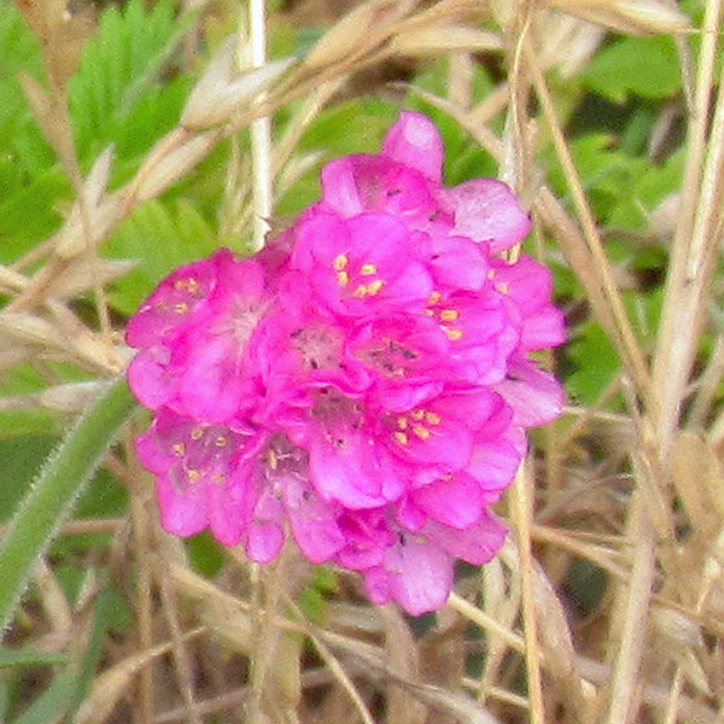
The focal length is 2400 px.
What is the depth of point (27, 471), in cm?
14.4
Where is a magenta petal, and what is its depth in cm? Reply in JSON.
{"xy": [171, 304], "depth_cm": 11.0}
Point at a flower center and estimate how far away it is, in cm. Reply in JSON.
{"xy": [357, 276], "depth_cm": 10.6}
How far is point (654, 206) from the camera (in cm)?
16.5
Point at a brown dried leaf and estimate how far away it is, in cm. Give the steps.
Location: (554, 635)
Edge pixels: (511, 538), (585, 719)
Size in the image = √((585 - 511)² + (719 - 538)²) = 196 px
Physical size ≈ 1.0 cm
Depth = focal length · physical size / size in the image = 2400 · 1.0 / 196 = 12.2 cm
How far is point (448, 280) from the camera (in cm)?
10.7
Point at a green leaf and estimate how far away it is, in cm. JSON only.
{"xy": [157, 247], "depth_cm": 14.5}
